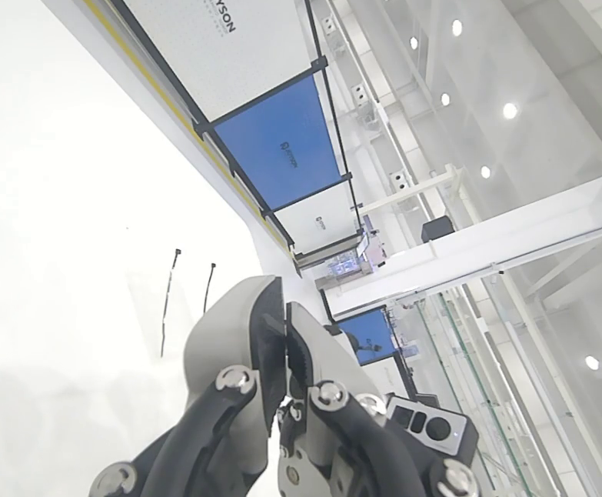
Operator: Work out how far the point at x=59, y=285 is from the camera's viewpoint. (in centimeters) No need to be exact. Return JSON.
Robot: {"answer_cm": 22}
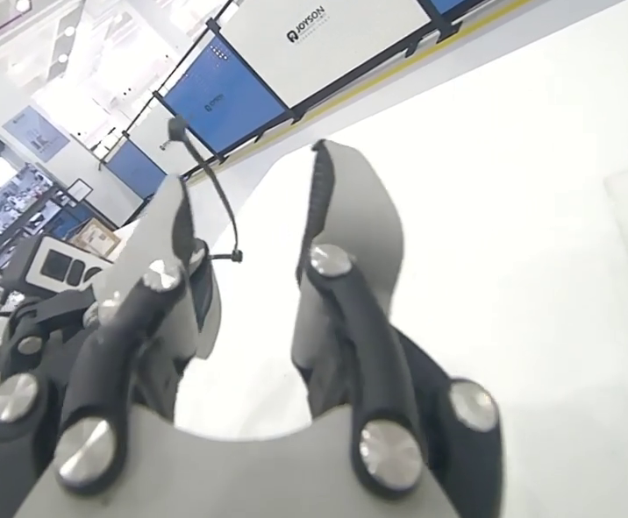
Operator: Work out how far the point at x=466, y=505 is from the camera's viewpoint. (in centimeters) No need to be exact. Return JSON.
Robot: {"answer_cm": 7}
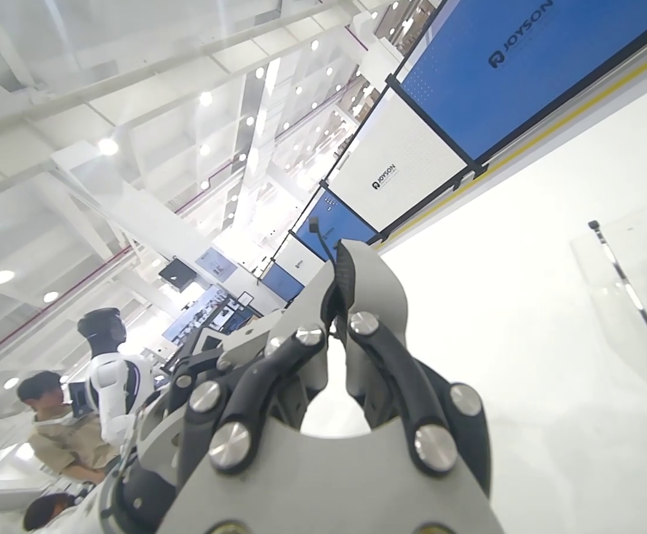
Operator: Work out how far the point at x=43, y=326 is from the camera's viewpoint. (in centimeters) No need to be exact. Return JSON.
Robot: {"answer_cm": 462}
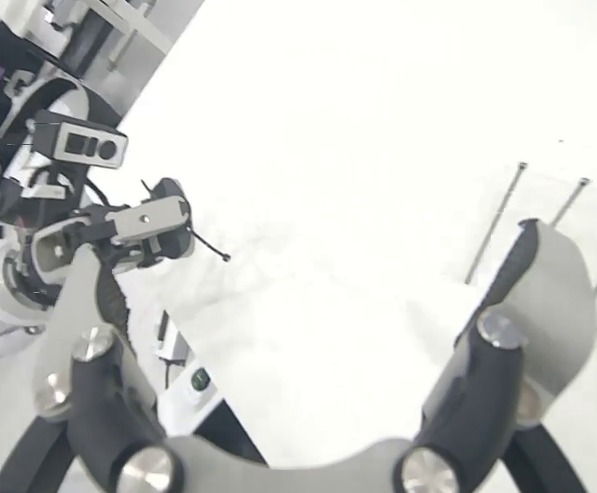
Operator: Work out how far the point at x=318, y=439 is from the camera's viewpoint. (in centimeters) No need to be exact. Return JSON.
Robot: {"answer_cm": 32}
